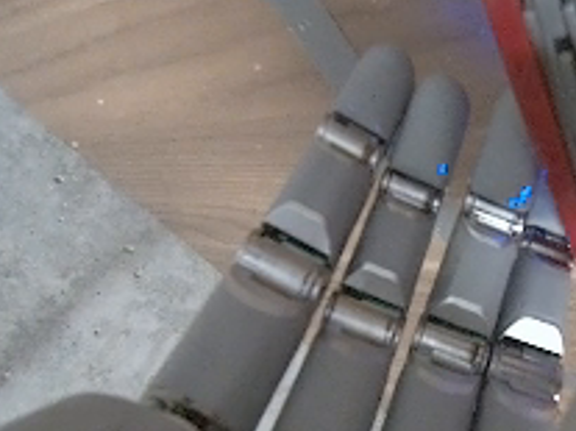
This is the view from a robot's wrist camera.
Is the surface at column 207, row 204 more than 21 centimetres from where the picture was taken? Return a boolean. -> True
Tell me the distance from the camera to the surface at column 416, row 34. I need it in centimetres. -> 17.2 centimetres
How far from the camera would you say the surface at column 118, row 282 is (centimetres)? -> 40.0 centimetres
Let me know the depth of the surface at column 154, row 276. I need it in centimetres. -> 41.2 centimetres
